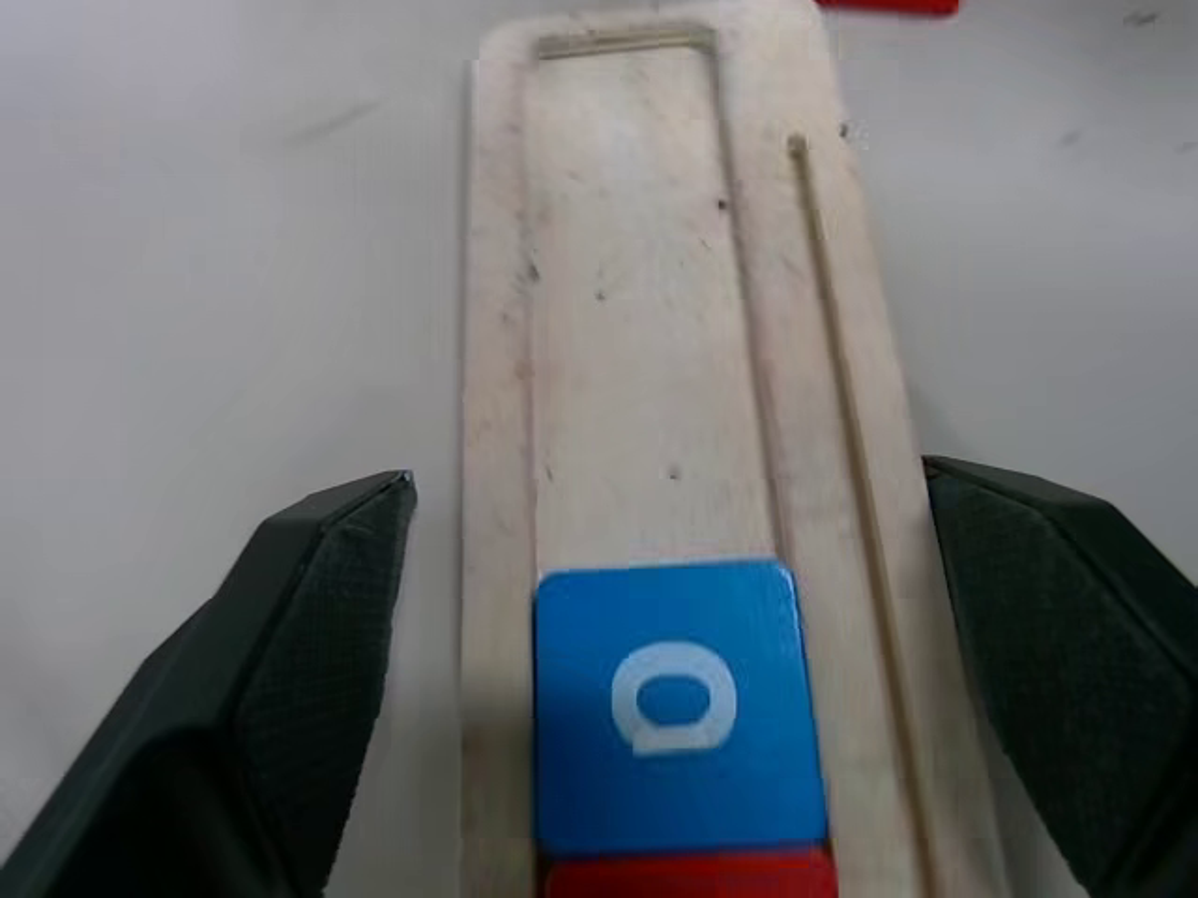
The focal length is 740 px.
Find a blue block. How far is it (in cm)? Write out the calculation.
Location: (676, 728)
Edge pixels: (668, 567), (682, 849)
Size in the image = √((682 - 668)² + (849 - 567)²) = 282 px
True size ≈ 3.2 cm
Distance from the camera = focal length × true size / size in the image = 740 × 3.2 / 282 = 8.4 cm
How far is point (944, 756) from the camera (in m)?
0.09
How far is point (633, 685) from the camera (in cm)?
8.9
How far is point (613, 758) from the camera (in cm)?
8.6
